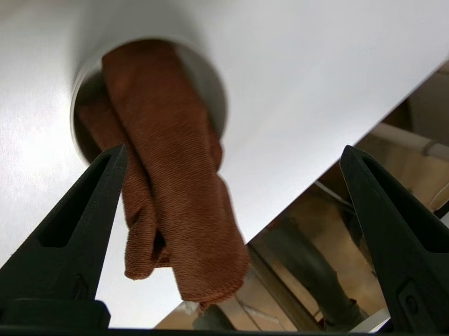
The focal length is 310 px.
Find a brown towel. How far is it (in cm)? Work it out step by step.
Position in the image: (184, 237)
Edges: (124, 45), (200, 302)
Apparent size = √((200 − 124)² + (302 − 45)²) = 268 px
Physical size ≈ 17.8 cm
Distance from the camera = focal length × physical size ÷ apparent size = 310 × 17.8 ÷ 268 = 20.6 cm
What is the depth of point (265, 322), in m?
2.08
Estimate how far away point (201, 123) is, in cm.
21.1
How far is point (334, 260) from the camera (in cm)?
224.7
